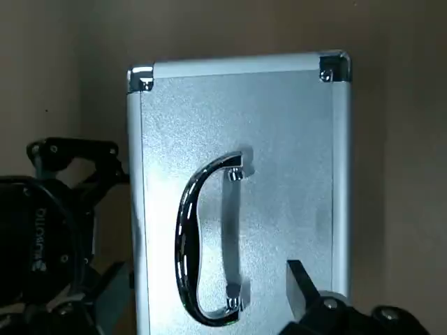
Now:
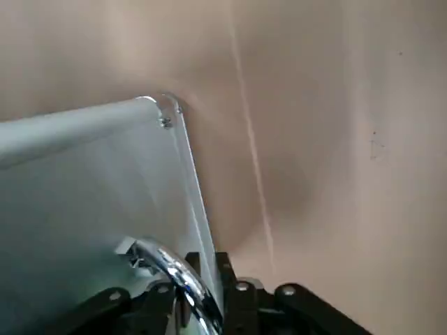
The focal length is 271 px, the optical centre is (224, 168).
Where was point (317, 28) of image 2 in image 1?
out of view
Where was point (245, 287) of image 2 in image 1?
on the gripper
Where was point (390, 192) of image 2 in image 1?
out of view
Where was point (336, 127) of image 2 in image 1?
out of view
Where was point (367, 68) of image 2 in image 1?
out of view
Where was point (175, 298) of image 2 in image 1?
on the gripper
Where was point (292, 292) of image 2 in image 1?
on the gripper
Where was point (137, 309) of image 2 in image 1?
on the gripper
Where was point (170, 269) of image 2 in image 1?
moved
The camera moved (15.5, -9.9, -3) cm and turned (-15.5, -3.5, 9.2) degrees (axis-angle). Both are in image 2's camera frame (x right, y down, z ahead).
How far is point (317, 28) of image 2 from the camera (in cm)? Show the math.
Match in image 1: out of view, so can't triangulate
Depth ≈ 26.8 cm
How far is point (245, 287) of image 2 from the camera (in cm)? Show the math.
Match in image 1: it moves with the camera, so can't triangulate
Depth ≈ 10.8 cm
